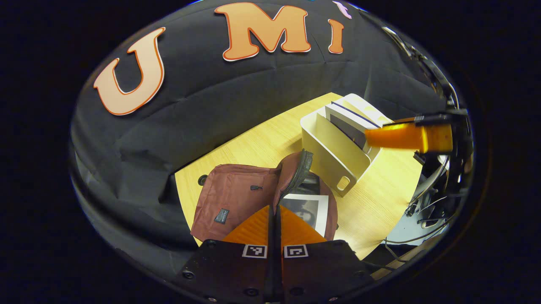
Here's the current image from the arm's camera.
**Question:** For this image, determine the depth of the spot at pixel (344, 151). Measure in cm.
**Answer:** 38.4 cm or so.

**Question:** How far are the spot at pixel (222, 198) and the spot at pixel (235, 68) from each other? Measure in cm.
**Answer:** My estimate is 46.2 cm.

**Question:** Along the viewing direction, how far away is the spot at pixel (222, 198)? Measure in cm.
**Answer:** 35.5 cm, roughly.

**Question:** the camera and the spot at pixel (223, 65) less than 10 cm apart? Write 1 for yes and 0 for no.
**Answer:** 0

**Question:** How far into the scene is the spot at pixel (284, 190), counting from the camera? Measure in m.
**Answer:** Close to 0.146 m.

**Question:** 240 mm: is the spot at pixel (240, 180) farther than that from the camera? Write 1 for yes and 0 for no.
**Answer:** 1

